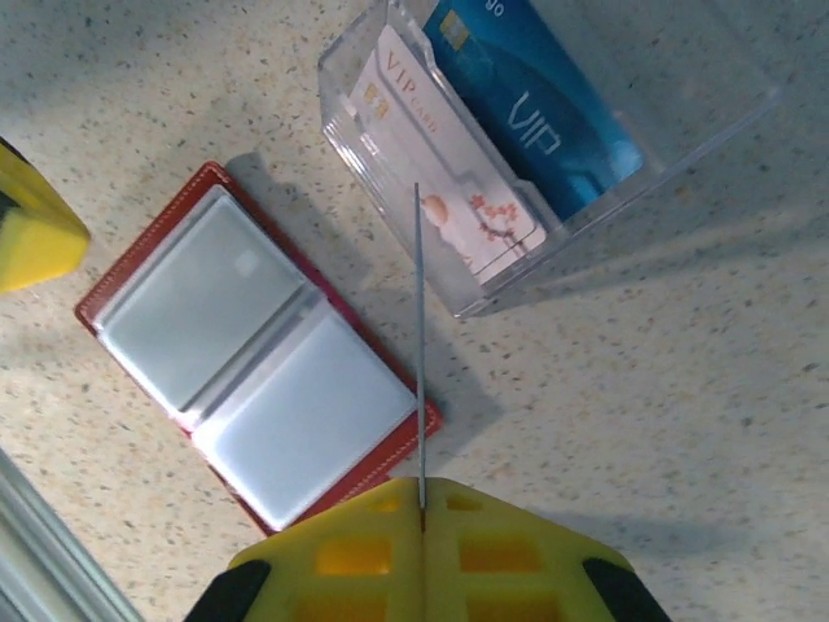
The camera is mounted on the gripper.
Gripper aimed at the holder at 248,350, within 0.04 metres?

No

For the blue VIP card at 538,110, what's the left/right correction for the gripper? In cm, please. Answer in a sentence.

The side offset from the fingertips to the blue VIP card at 538,110 works out to 3.7 centimetres right.

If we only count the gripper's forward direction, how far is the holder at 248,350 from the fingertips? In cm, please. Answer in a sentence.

To be level with the holder at 248,350, the gripper must still advance 12.9 centimetres.

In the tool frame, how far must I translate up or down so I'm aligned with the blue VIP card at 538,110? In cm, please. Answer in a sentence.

The TCP, moving up or down in the gripper's own frame to center on the blue VIP card at 538,110, needs to go 6.0 centimetres up.

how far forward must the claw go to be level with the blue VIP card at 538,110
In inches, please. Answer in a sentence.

In the pointing direction, the distance still to close between the jaws and the blue VIP card at 538,110 is 4.2 inches.

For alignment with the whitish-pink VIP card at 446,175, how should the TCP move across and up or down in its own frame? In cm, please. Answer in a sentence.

Aligning the claw with the whitish-pink VIP card at 446,175 in the end effector's frame takes 0.9 centimetres right and 3.7 centimetres up.

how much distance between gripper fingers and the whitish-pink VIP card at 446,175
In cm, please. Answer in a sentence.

The whitish-pink VIP card at 446,175 lies roughly 12.5 centimetres from the fingertips.

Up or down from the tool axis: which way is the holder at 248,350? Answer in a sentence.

For pointing at the holder at 248,350, the required vertical shift in the gripper's frame is down.

